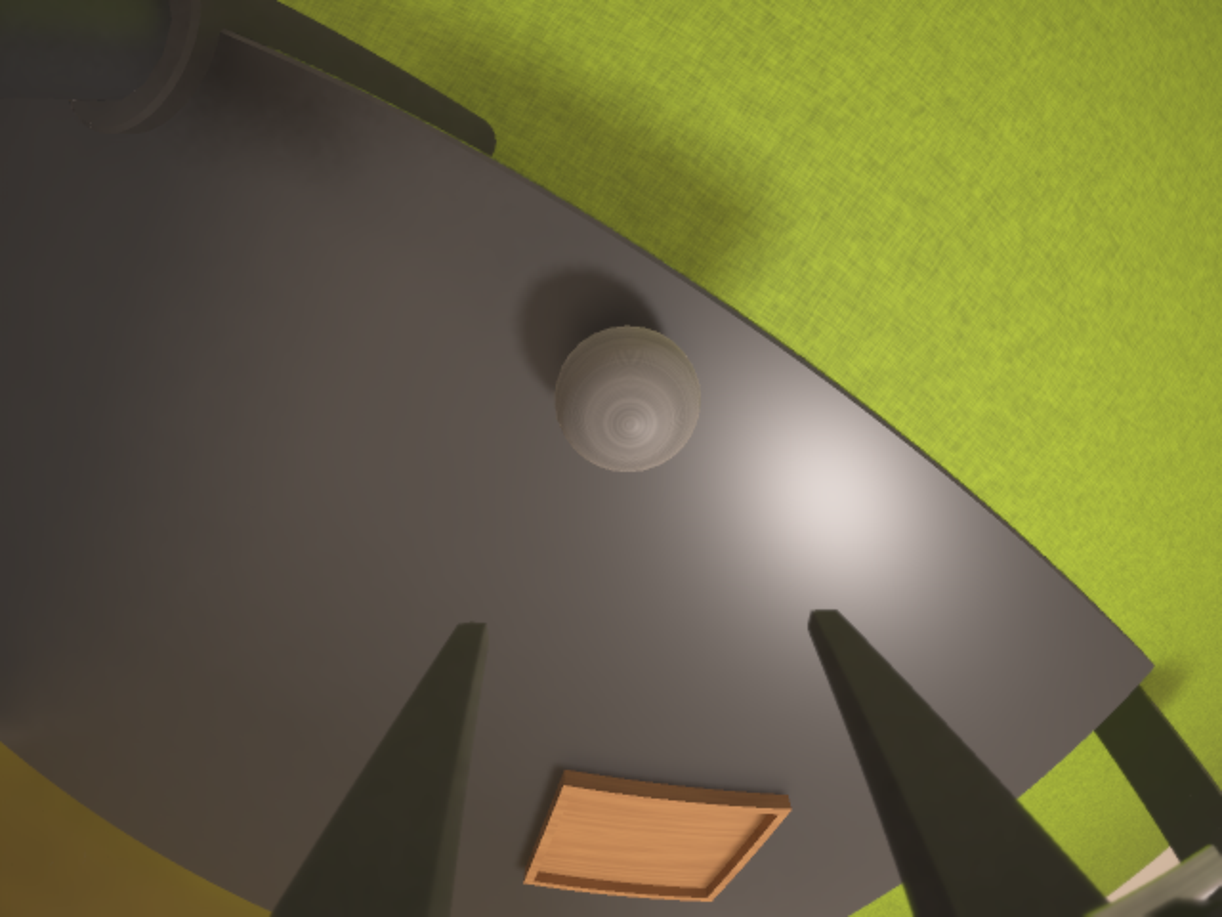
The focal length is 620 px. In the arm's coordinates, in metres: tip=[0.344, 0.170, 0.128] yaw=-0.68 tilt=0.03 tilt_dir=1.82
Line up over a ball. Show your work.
Ball: at (627, 398)
Where the gripper would land: (630, 419)
Gap right in the picture ≈ -0.001 m
Gap up in the picture ≈ 0.007 m
Picture right, in the arm's axes = (cos(yaw), sin(yaw)) = (cos(-0.68), sin(-0.68)) = (0.778, -0.629)
Picture up, in the arm's axes = (-sin(yaw), cos(yaw)) = (0.629, 0.778)
Move = gap right × picture right + gap up × picture up = -0.001 × (0.778, -0.629) + 0.007 × (0.629, 0.778) = (0.004, 0.006) m
Target = tip + move = (0.344, 0.170) + (0.004, 0.006) = (0.348, 0.176) m
Distance to move = √(0.004² + 0.006²) = 0.007 m
Already lined up (within 0.02 m)? 0.007 < 0.02, so yes
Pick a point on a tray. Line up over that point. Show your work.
Tray: at (650, 837)
Where the gripper would land: (630, 419)
Gap right in the picture ≈ 0.021 m
Gap up in the picture ≈ -0.339 m
Picture right, in the arm's axes = (cos(yaw), sin(yaw)) = (cos(-0.68), sin(-0.68)) = (0.778, -0.629)
Picture up, in the arm's axes = (-sin(yaw), cos(yaw)) = (0.629, 0.778)
Move = gap right × picture right + gap up × picture up = 0.021 × (0.778, -0.629) + (-0.339) × (0.629, 0.778) = (-0.197, -0.277) m
Target = tip + move = (0.344, 0.170) + (-0.197, -0.277) = (0.147, -0.107) m
Distance to move = √((-0.197)² + (-0.277)²) = 0.340 m
Already lined up (within 0.02 m)? 0.340 ≥ 0.02, so no
